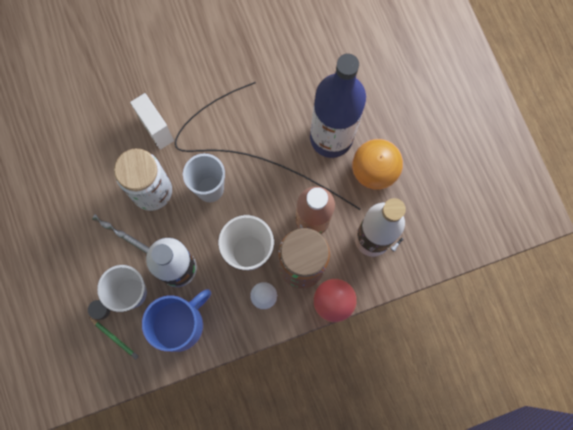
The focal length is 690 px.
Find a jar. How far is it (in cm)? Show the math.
Pixel: (303, 258)
Edges: (278, 258), (329, 258)
Apparent size = 329 − 278 = 51 px
True size ≈ 7.3 cm
Distance from the camera = focal length × true size / apparent size = 690 × 7.3 / 51 = 98.8 cm
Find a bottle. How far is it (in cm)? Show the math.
Pixel: (380, 227)
Edges: (367, 213), (395, 239)
Apparent size = √((395 − 367)² + (239 − 213)²) = 38 px
True size ≈ 5.6 cm
Distance from the camera = focal length × true size / apparent size = 690 × 5.6 / 38 = 101.7 cm
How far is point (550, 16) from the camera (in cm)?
201.6
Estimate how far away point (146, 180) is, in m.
1.040
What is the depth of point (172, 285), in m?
1.120
